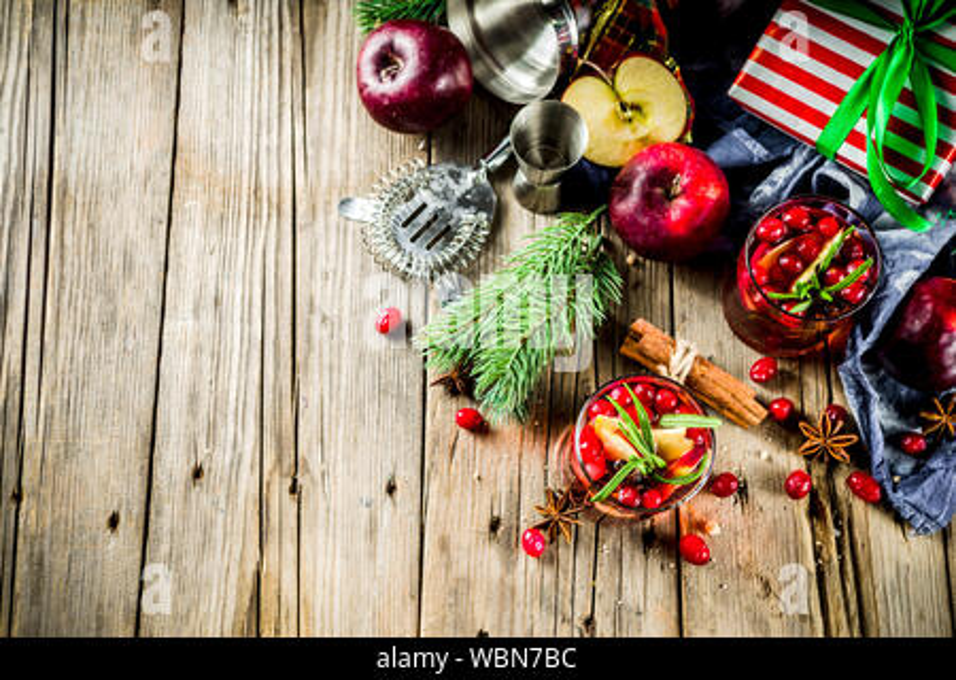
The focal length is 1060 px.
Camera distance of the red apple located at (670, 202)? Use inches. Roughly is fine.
About 24 in.

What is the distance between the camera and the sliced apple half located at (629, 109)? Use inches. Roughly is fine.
It's 25 in away.

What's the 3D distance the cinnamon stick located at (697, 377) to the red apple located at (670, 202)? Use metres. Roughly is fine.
Around 0.11 m.

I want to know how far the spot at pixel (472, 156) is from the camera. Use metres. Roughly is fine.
0.68 m, roughly.

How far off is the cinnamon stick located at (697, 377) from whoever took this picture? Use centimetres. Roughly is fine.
I'd say 64 cm.

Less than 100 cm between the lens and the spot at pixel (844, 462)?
Yes.

